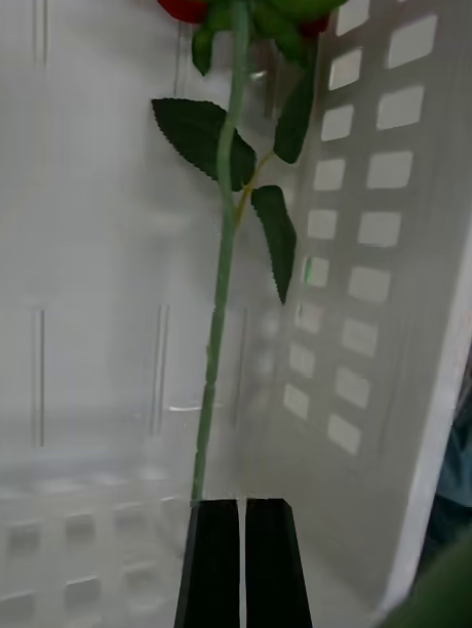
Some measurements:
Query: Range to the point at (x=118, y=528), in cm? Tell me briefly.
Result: The point at (x=118, y=528) appears at a camera distance of 21.4 centimeters.
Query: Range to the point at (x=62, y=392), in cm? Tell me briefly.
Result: The point at (x=62, y=392) appears at a camera distance of 20.1 centimeters.
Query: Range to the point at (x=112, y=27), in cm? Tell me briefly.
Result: The point at (x=112, y=27) appears at a camera distance of 17.2 centimeters.
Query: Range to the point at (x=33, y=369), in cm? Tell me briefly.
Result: The point at (x=33, y=369) appears at a camera distance of 19.3 centimeters.
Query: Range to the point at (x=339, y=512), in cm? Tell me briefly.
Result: The point at (x=339, y=512) appears at a camera distance of 19.6 centimeters.
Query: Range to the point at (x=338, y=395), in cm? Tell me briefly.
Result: The point at (x=338, y=395) appears at a camera distance of 19.8 centimeters.
